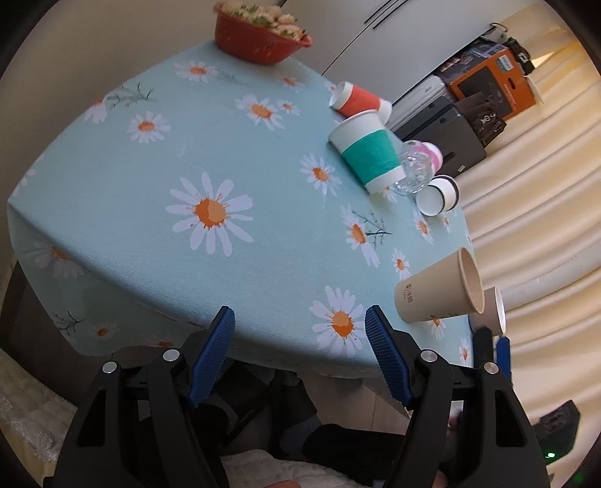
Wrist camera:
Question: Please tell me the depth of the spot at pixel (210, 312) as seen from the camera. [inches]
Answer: 5.2 in from the camera.

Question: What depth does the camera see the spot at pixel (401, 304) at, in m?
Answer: Around 0.227 m.

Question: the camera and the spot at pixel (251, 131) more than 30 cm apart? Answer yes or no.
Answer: No

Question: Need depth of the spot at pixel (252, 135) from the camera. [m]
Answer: Approximately 0.209 m.

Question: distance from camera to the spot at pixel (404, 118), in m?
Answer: 1.219 m.

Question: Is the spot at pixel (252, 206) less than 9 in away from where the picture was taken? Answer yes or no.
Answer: Yes

